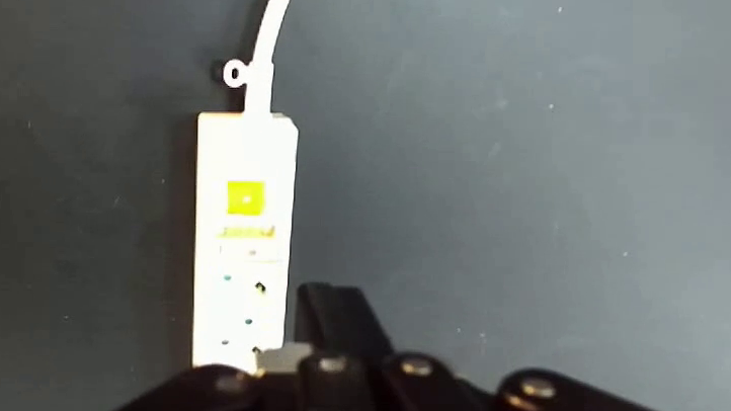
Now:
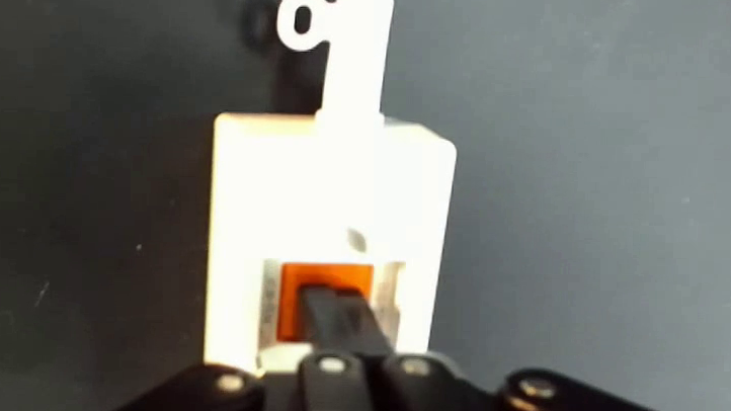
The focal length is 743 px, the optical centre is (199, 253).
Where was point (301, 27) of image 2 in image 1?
[234, 76]
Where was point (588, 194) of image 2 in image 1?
[374, 156]
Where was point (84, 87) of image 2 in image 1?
[135, 97]
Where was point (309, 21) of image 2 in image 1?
[237, 74]
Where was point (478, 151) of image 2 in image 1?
[320, 133]
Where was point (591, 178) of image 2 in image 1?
[376, 148]
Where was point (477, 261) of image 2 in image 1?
[321, 187]
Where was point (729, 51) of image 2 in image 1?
[439, 90]
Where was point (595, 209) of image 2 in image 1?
[378, 163]
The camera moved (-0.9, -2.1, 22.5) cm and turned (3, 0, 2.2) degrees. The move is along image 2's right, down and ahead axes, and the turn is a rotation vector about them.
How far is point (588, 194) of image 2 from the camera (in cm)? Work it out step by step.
Match in image 1: (374, 156)
Lens distortion: small
Corrected for the turn = (374, 156) rotated by (-3, 0, -2.2) degrees = (370, 189)
Shift in x = 370 - 588 = -218 px
Pixels from centre = 370 - 199 = 171 px
Depth = (focal length * move right - pixels from centre * move ahead) / shift = (743 * (-0.9) - 171 * 22.5) / (-218) = (-668.7 - 3847.5) / (-218) = -4516.2 / (-218) = 20.7 cm
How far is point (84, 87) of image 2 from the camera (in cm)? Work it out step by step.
Match in image 1: (135, 97)
Lens distortion: small
Corrected for the turn = (135, 97) rotated by (-3, 0, -2.2) degrees = (130, 140)
Shift in y = 140 - 87 = 53 px
Pixels from centre = 140 - 253 = -113 px
Depth = (focal length * move down - pixels from centre * move ahead) / shift = (743 * (-2.1) - (-113) * 22.5) / 53 = (-1560.3 - (-2542.5)) / 53 = 982.2 / 53 = 18.5 cm
